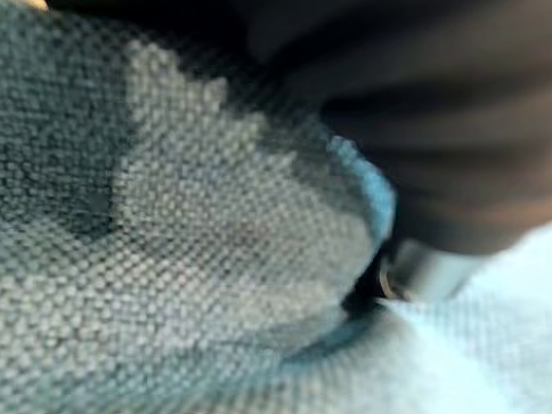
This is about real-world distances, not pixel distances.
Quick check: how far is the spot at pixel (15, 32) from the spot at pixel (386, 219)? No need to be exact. Around 9 centimetres.
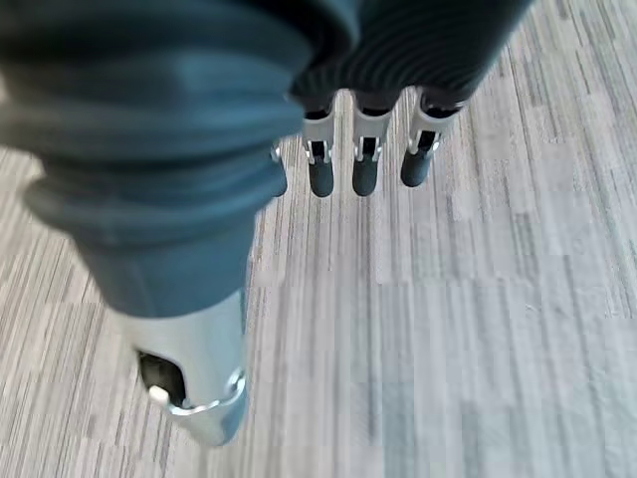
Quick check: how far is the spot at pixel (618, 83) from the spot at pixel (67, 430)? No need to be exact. Around 144 centimetres.
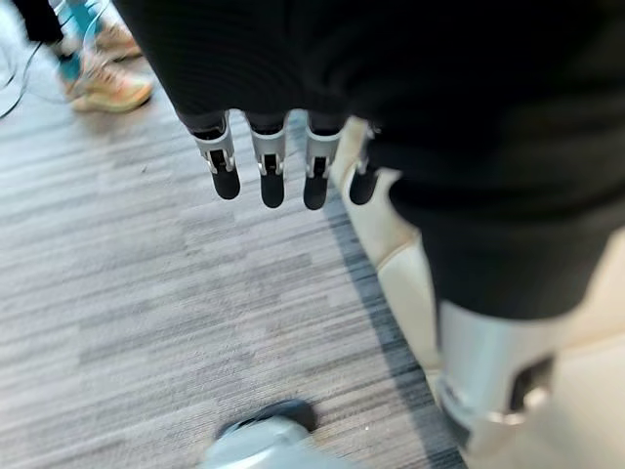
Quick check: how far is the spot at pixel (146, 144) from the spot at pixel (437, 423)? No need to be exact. Around 89 centimetres.
